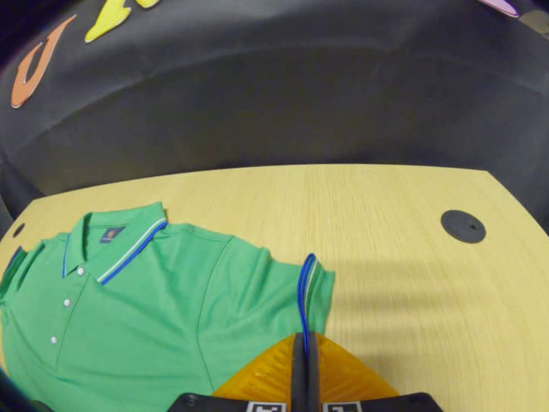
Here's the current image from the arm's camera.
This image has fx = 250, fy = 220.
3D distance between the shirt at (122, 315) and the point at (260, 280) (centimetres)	12.4
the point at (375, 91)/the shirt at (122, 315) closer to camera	shirt at (122, 315)
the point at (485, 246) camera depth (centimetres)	16.4
